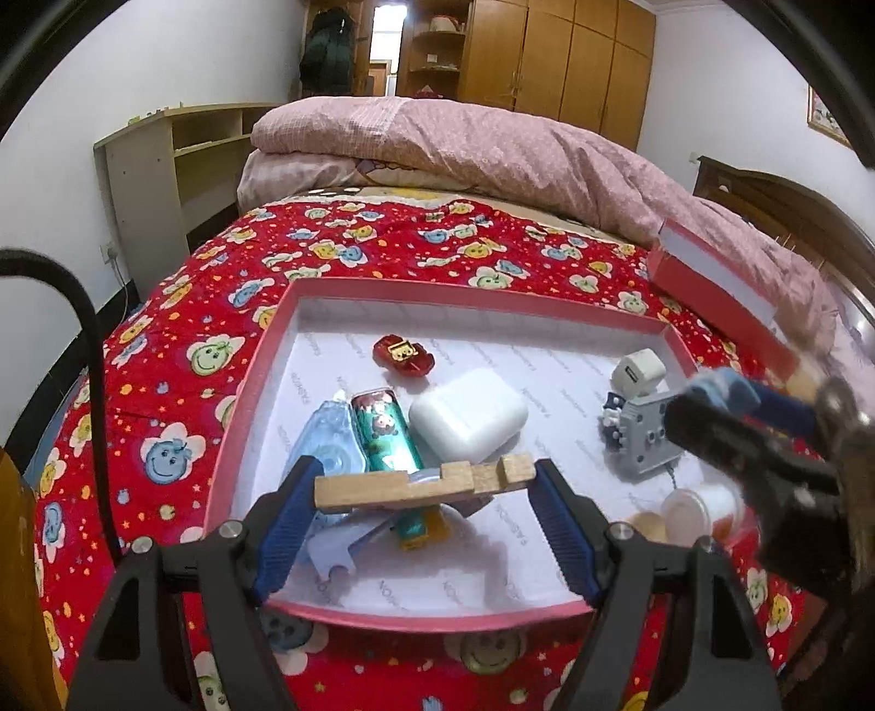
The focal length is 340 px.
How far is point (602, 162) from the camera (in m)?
0.559
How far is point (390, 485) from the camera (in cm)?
10.6
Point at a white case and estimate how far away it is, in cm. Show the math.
Pixel: (469, 415)
Edges: (444, 384), (497, 448)
Apparent size = √((497 - 444)² + (448 - 384)²) = 83 px
Real size ≈ 3.9 cm
Depth = focal length · real size / apparent size = 340 · 3.9 / 83 = 16.0 cm
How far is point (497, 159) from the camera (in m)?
0.551
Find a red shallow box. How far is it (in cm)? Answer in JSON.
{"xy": [684, 265], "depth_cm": 30.4}
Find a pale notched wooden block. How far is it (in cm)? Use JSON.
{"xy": [375, 490], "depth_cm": 10.5}
